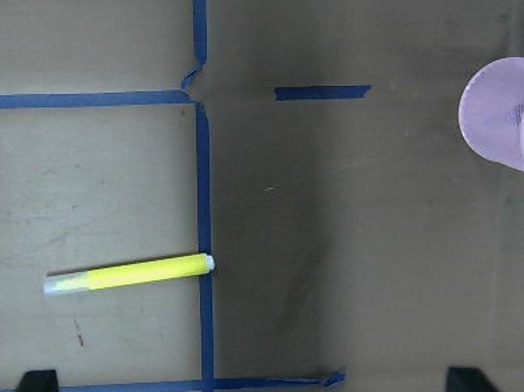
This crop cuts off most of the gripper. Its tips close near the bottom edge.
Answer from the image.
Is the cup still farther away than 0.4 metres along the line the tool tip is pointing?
no
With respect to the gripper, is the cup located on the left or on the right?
right
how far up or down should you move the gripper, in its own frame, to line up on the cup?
up by 0.034 metres
